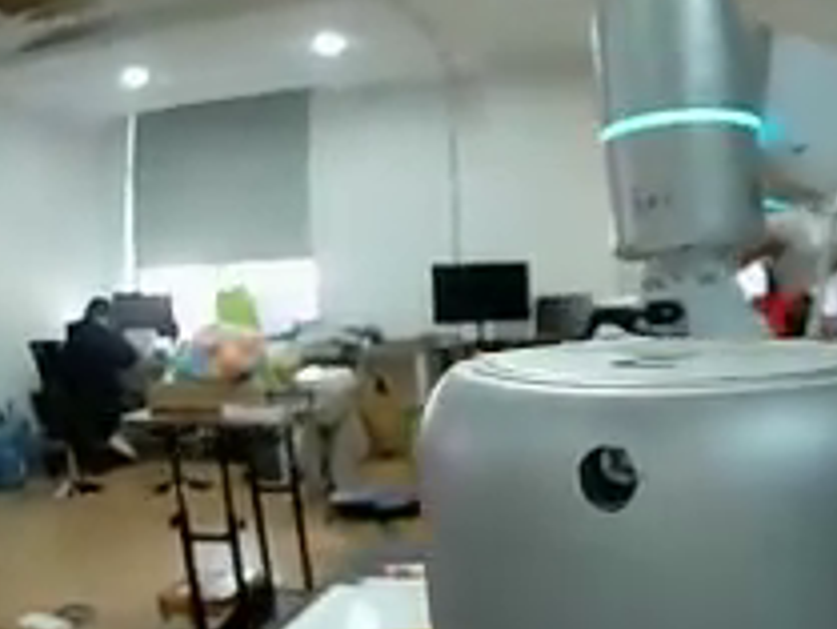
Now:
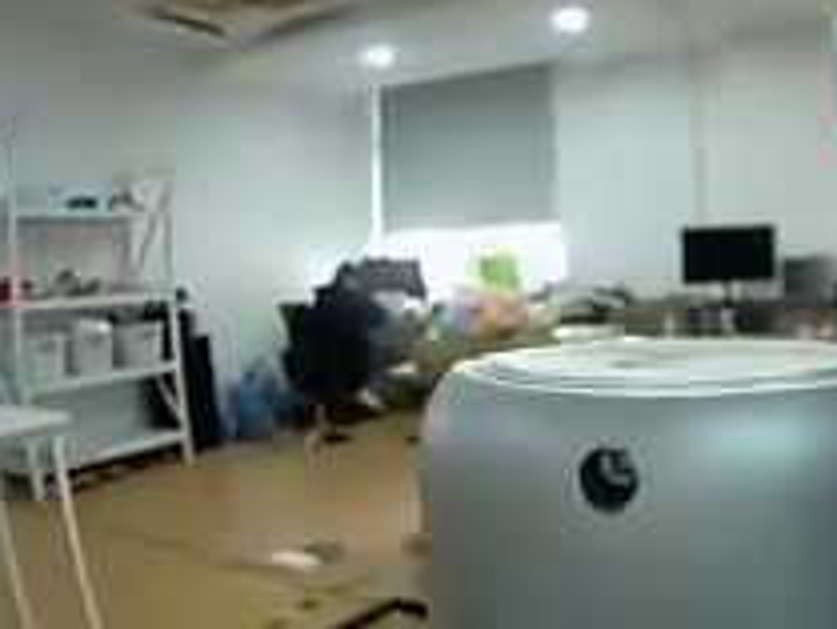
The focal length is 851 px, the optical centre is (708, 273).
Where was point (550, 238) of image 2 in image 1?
[302, 275]
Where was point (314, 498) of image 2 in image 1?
[66, 554]
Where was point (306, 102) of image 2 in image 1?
[60, 123]
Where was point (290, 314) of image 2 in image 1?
[40, 352]
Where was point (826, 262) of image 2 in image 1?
[581, 301]
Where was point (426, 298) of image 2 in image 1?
[176, 337]
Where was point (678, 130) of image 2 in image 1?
[434, 162]
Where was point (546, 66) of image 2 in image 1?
[303, 92]
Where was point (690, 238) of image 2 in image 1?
[443, 275]
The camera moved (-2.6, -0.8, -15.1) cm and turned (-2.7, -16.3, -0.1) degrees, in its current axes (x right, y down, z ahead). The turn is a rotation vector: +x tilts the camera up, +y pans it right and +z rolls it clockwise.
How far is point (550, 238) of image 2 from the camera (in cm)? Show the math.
Same point in image 1: (302, 275)
Lens distortion: too large to triangulate
Estimated depth ≈ 537.3 cm
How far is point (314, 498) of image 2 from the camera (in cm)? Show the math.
Same point in image 1: (66, 554)
Lens distortion: too large to triangulate
Estimated depth ≈ 349.8 cm
